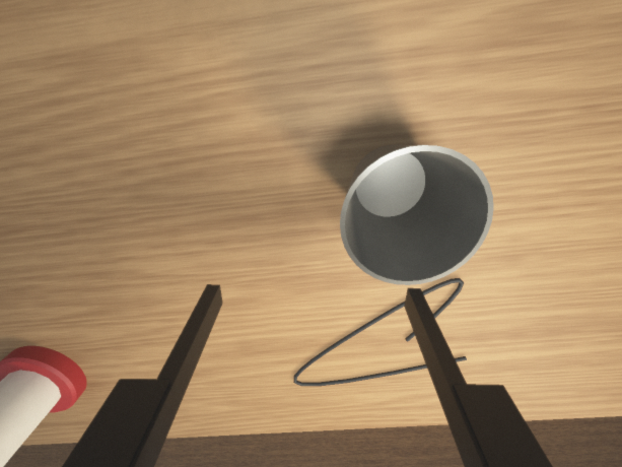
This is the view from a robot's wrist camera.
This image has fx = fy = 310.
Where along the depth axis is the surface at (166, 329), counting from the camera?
33.1cm.
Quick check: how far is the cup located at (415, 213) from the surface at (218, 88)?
17.8cm.
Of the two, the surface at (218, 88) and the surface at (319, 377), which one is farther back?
The surface at (319, 377).
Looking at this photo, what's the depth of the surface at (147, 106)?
23.6cm.
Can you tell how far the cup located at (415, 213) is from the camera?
24.8cm.
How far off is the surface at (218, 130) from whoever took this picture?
24.1cm.
